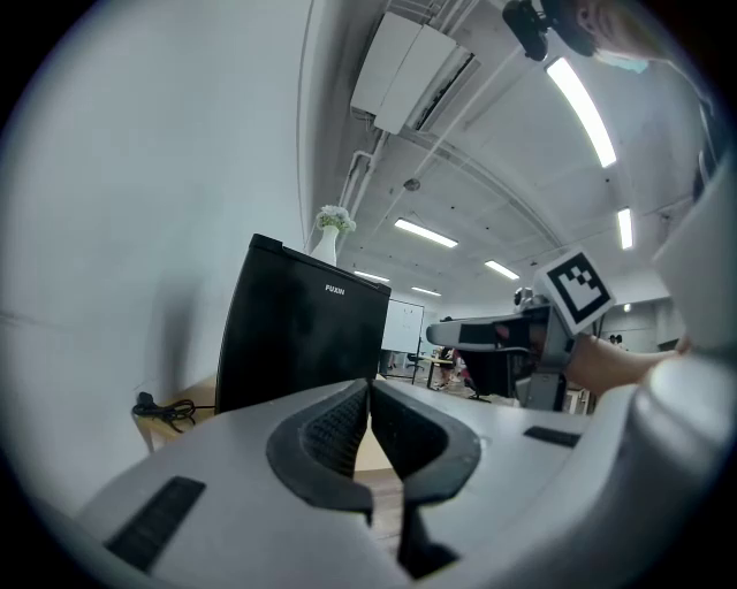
depth at pixel (x=462, y=250) (meters): 4.58
more remote of pixel (x=280, y=290) and pixel (x=332, y=251): pixel (x=332, y=251)
farther from lens, the fridge seen at (x=301, y=341) or pixel (x=395, y=159): pixel (x=395, y=159)
dist pixel (x=395, y=159) to the fridge seen at (x=301, y=341) (meters): 3.02
farther one between pixel (x=471, y=250) and pixel (x=480, y=192): pixel (x=471, y=250)
range to pixel (x=502, y=261) (meters): 4.59
line length pixel (x=280, y=290) to pixel (x=332, y=251) (meters): 0.32
